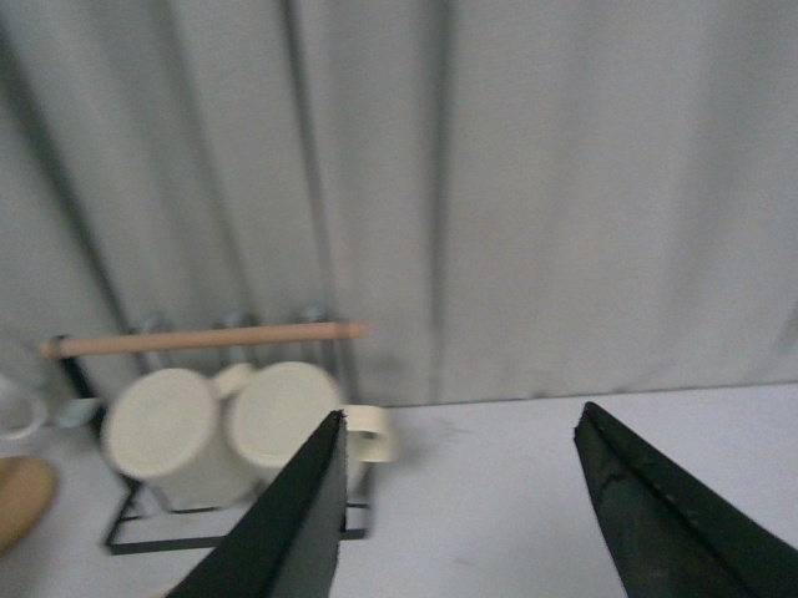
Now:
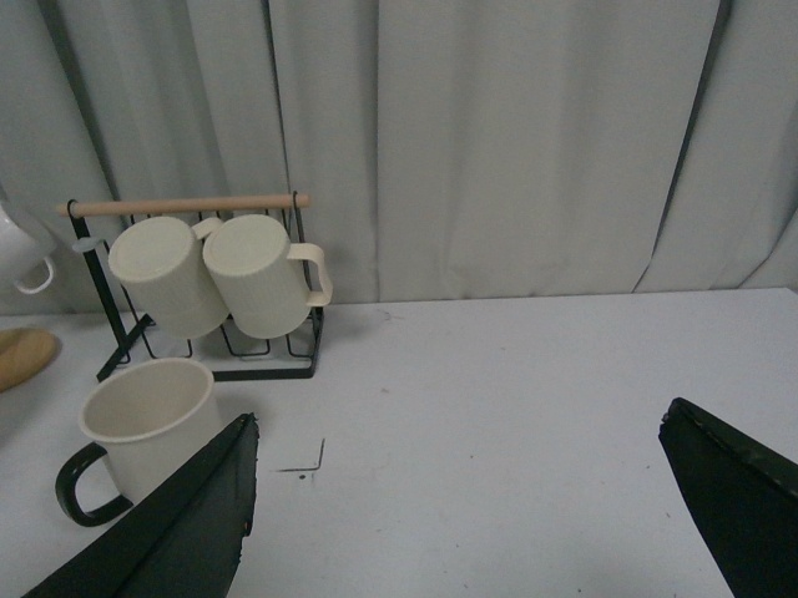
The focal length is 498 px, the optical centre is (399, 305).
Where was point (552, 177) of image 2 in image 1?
[664, 269]
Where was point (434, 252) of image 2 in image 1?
[507, 355]
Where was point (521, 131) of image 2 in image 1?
[629, 219]
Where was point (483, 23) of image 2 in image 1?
[590, 90]
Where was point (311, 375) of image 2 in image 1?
[368, 536]
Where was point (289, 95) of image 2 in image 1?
[330, 193]
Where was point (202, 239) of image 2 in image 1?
[225, 400]
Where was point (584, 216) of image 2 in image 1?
[698, 309]
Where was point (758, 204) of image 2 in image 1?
out of view
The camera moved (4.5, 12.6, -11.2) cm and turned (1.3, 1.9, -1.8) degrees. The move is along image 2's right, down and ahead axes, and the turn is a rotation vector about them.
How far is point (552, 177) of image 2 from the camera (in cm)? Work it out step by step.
In image 1: (664, 269)
Lens distortion: small
Without the rotation = (664, 269) rotated by (-1.3, -1.9, 1.8) degrees = (644, 289)
Disparity in y = 289 − 177 = 112 px
Pixels from centre = 289 − 305 = -16 px
Depth = (focal length × move down − pixels from centre × move ahead) / disparity = (498 × 12.6 − (-16) × (-11.2)) / 112 = (6274.8 − 179.2) / 112 = 6095.6 / 112 = 54.4 cm
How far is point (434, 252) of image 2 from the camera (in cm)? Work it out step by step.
In image 1: (507, 355)
Lens distortion: small
Without the rotation = (507, 355) rotated by (-1.3, -1.9, 1.8) degrees = (488, 369)
Disparity in y = 369 − 252 = 117 px
Pixels from centre = 369 − 305 = 64 px
Depth = (focal length × move down − pixels from centre × move ahead) / disparity = (498 × 12.6 − 64 × (-11.2)) / 117 = (6274.8 − (-716.8)) / 117 = 6991.6 / 117 = 59.8 cm
